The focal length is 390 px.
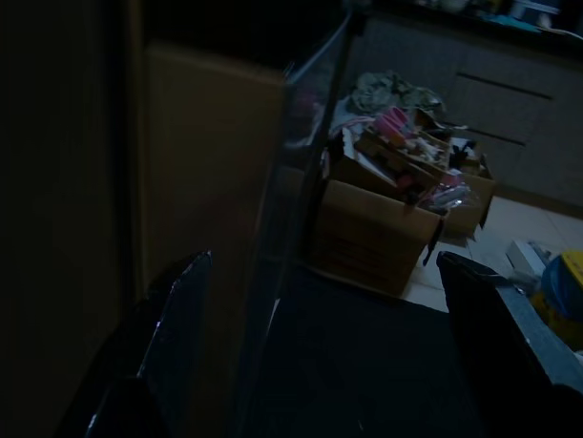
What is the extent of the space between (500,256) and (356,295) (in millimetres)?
628

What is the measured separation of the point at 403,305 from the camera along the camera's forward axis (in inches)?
34.43

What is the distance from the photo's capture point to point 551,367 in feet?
0.217

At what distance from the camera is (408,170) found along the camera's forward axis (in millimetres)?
933

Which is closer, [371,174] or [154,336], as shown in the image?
[154,336]

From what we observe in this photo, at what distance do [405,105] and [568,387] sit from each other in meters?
1.387

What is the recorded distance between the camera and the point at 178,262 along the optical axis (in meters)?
0.098

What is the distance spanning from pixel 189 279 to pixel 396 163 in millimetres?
895

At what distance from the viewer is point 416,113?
3.996 ft

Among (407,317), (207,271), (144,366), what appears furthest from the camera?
(407,317)

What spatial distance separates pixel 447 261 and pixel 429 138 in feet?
3.438

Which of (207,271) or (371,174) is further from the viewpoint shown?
(371,174)

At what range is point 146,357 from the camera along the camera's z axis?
0.071m

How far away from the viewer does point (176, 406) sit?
8.1 cm

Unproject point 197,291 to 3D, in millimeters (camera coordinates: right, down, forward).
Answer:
(-25, 19, 104)

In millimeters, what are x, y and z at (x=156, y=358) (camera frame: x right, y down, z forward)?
(-26, 27, 75)

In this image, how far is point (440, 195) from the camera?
0.996 m

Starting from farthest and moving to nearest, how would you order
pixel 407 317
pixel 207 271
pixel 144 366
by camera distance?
pixel 407 317 > pixel 207 271 > pixel 144 366

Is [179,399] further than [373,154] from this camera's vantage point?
No

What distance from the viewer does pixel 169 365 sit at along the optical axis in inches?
3.16

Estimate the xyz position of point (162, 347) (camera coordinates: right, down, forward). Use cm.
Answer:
(-2.6, 2.6, 7.8)

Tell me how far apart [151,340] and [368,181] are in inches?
34.58

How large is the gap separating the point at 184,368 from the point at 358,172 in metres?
0.860
